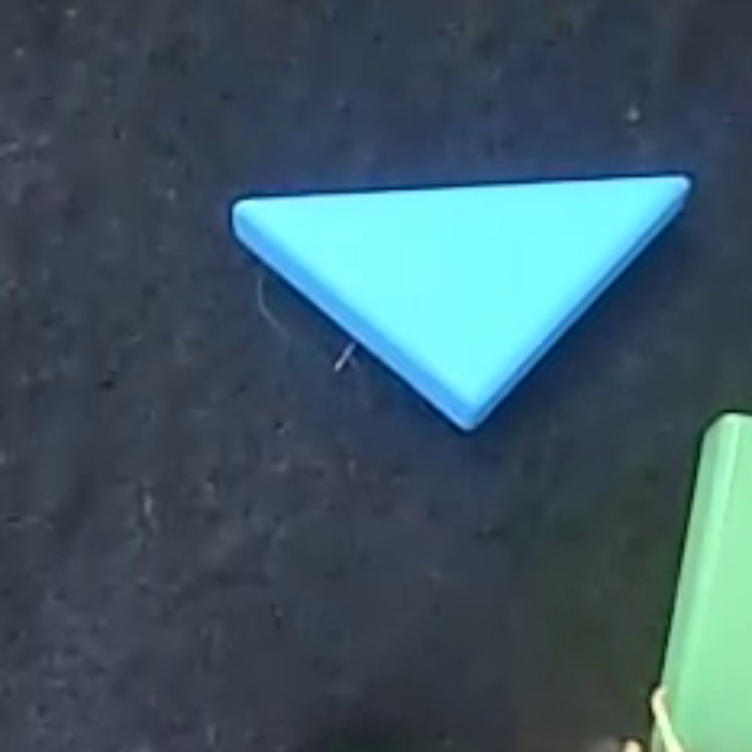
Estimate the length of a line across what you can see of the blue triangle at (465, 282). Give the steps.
Actual span ≈ 2.6 cm
Opposite edges: (460, 184), (474, 426)
Span in pixels = √((474 − 460)² + (426 − 184)²) = 242 px
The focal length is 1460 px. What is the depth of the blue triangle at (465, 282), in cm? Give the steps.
Depth = focal length × actual span ÷ span in pixels = 1460 × 2.6 ÷ 242 = 15.7 cm
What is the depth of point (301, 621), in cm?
15.6
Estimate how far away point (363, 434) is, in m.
0.16
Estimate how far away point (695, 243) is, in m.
0.16
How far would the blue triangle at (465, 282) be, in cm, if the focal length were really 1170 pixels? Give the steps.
Depth = focal length × actual span ÷ span in pixels = 1170 × 2.6 ÷ 242 = 12.6 cm
